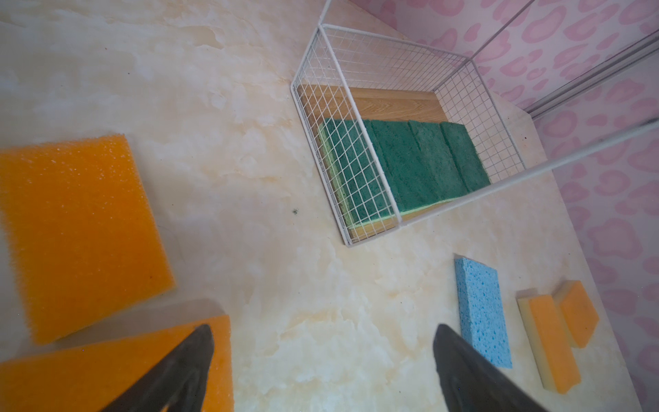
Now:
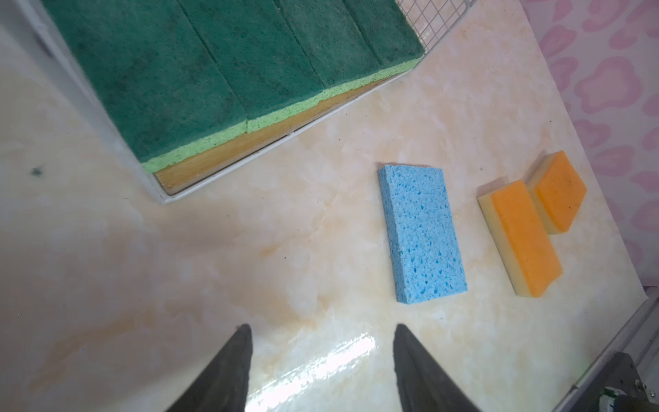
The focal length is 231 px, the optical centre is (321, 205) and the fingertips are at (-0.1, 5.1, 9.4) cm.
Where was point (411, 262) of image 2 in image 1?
[477, 332]
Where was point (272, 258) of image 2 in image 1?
[394, 300]
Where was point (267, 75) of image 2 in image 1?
[413, 187]
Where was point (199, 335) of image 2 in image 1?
[355, 337]
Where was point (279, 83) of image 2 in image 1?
[418, 194]
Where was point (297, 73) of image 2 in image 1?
[426, 189]
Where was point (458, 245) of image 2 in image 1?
[506, 331]
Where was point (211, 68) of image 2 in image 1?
[390, 179]
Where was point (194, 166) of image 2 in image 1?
[365, 229]
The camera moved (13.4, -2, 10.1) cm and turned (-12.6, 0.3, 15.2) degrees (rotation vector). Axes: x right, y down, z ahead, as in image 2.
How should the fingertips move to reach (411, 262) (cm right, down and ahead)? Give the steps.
In image 1: (477, 332)
Lens distortion: small
With the camera's turn undone = (477, 332) rotated by (12.6, -0.3, -15.2) degrees = (484, 232)
Parallax in x = 484 − 411 = 73 px
Pixels from centre = 484 − 321 = 163 px
Depth = (focal length × move right − pixels from centre × move ahead) ÷ parallax = (231 × 13.4 − 163 × 10.1) ÷ 73 = (3095.4 − 1646.3) ÷ 73 = 1449.1 ÷ 73 = 19.9 cm
Right of the camera ≈ 7.8 cm
Down from the camera ≈ 4.6 cm
From the fingertips = (right, down, depth) − fingertips = (7.8, 4.6, 19.9) − (-0.1, 5.1, 9.4) = (7.9, -0.5, 10.5) cm
Between the fingers? no
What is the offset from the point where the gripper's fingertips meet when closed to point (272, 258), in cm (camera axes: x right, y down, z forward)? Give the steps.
In image 1: (394, 300)
Lens distortion: small
With the camera's turn undone = (394, 300) rotated by (12.6, -0.3, -15.2) degrees = (404, 225)
Parallax in x = 404 − 272 = 132 px
Pixels from centre = 404 − 321 = 83 px
Depth = (focal length × move right − pixels from centre × move ahead) ÷ parallax = (231 × 13.4 − 83 × 10.1) ÷ 132 = (3095.4 − 838.3) ÷ 132 = 2257.1 ÷ 132 = 17.1 cm
Right of the camera ≈ -3.6 cm
Down from the camera ≈ 3.7 cm
From the fingertips = (right, down, depth) − fingertips = (-3.6, 3.7, 17.1) − (-0.1, 5.1, 9.4) = (-3.5, -1.4, 7.7) cm
Between the fingers? no
